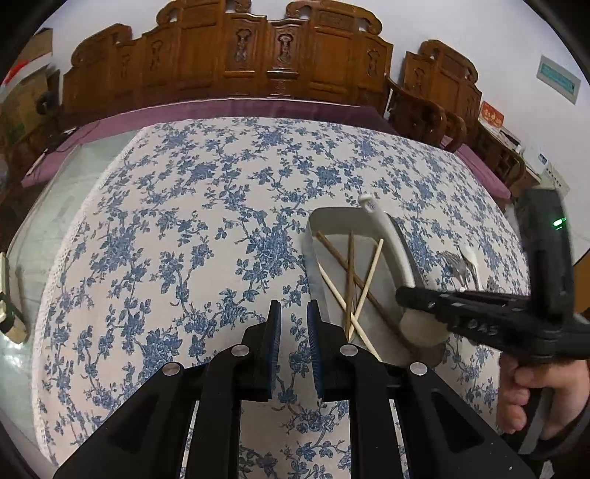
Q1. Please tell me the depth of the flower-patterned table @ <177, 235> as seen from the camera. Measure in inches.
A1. approximately 11.2 inches

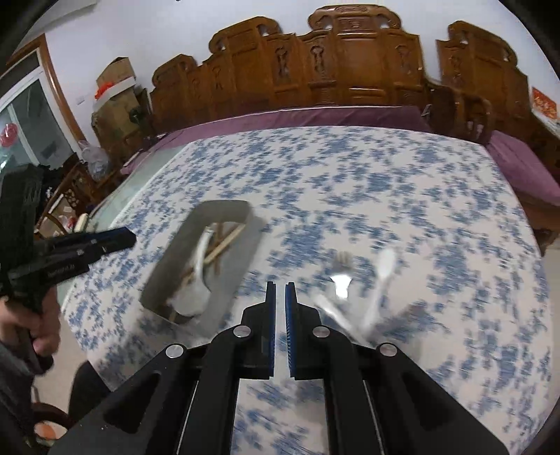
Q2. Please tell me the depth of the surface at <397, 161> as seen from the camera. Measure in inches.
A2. approximately 15.8 inches

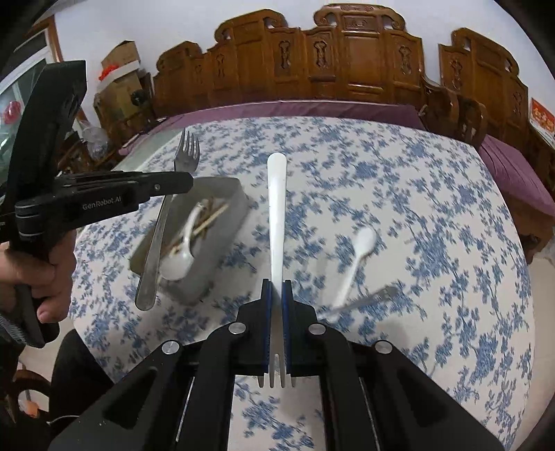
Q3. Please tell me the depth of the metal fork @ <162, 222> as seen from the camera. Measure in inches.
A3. approximately 6.1 inches

